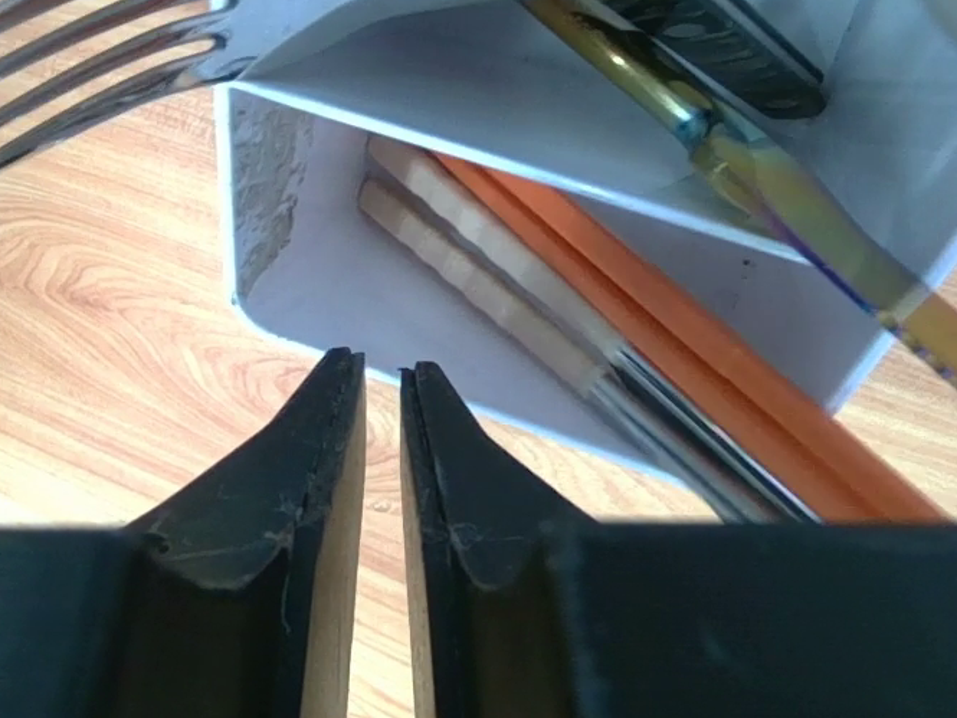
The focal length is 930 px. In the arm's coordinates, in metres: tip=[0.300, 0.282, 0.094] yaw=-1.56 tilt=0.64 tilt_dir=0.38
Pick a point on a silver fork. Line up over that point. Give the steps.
Silver fork: at (297, 6)
Where the gripper would land: (471, 251)
Error right in the image ≈ -0.010 m
Error up in the image ≈ 0.057 m
Image right, in the arm's axes = (cos(yaw), sin(yaw)) = (cos(-1.56), sin(-1.56)) = (0.011, -1.000)
Image up, in the arm's axes = (-sin(yaw), cos(yaw)) = (1.000, 0.011)
Move = error right · image right + error up · image up = -0.010 · (0.011, -1.000) + 0.057 · (1.000, 0.011) = (0.057, 0.011) m
Target = tip + move = (0.300, 0.282) + (0.057, 0.011) = (0.357, 0.293) m
Length of the move = √(0.057² + 0.011²) = 0.058 m
Lined up to begin with (within 0.02 m)? 0.058 ≥ 0.02, so no
